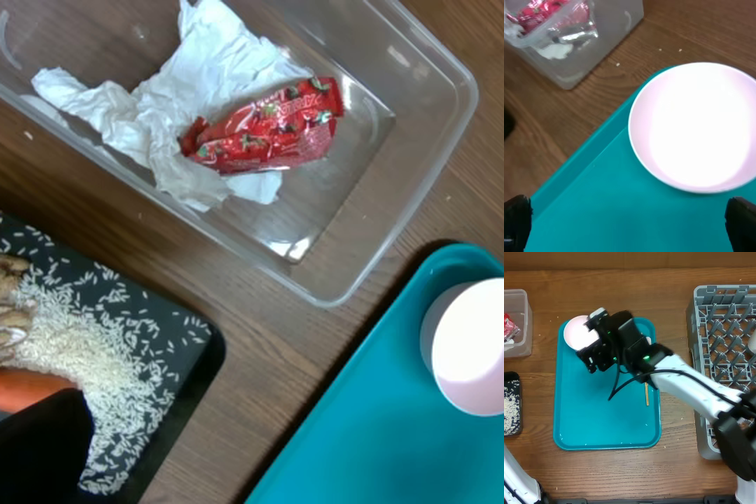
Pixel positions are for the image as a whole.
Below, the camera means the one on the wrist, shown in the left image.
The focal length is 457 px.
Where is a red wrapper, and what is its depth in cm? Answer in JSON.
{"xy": [265, 126], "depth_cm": 30.7}
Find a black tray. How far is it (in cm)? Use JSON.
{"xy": [202, 356], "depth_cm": 37.1}
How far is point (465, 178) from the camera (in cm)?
41.5
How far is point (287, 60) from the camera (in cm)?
34.4
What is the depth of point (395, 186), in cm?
33.6
